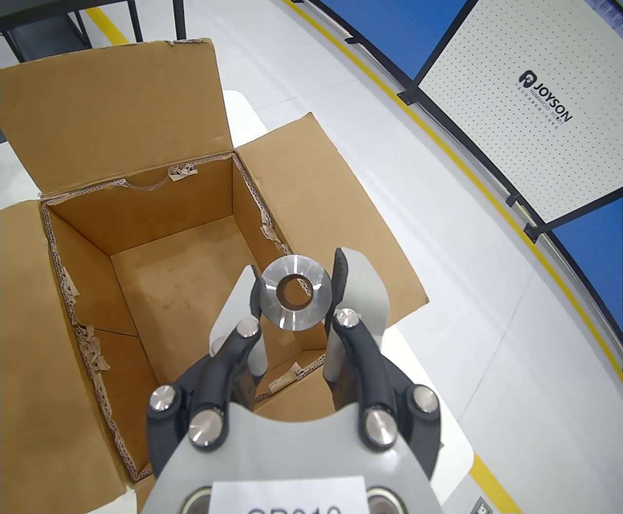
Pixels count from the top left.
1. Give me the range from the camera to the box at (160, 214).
357 mm
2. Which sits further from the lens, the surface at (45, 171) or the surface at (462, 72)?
The surface at (462, 72)
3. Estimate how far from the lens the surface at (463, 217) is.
1579 mm
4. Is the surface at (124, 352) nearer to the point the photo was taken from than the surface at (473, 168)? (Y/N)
Y
